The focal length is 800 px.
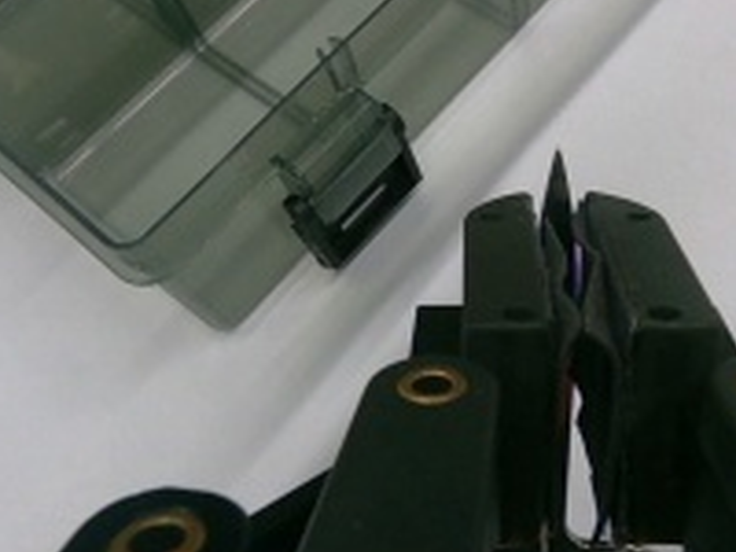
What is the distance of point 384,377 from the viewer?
3.13 inches

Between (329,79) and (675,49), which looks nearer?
(329,79)

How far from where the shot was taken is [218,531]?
0.210 ft

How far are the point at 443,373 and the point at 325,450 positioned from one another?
3.11 inches

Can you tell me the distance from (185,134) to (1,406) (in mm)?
70

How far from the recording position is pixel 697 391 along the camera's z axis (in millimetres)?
80

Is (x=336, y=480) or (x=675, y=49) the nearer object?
(x=336, y=480)

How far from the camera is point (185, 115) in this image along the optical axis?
0.20m

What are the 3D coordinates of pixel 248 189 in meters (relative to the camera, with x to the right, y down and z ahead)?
(-0.019, -0.015, 0.141)

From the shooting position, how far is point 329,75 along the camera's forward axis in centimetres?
14.0

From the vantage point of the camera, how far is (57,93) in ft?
0.62

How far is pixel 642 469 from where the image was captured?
0.08 metres

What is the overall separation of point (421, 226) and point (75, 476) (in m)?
0.08

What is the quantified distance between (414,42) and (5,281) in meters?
0.10

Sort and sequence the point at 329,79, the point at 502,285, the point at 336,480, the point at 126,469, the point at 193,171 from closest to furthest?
the point at 336,480
the point at 502,285
the point at 329,79
the point at 126,469
the point at 193,171

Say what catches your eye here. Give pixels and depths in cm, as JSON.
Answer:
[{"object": "organizer box", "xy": [149, 31], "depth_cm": 19.6}]

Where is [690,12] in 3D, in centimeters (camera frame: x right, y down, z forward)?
(7.4, -6.1, 17.7)

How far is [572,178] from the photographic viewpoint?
165 mm
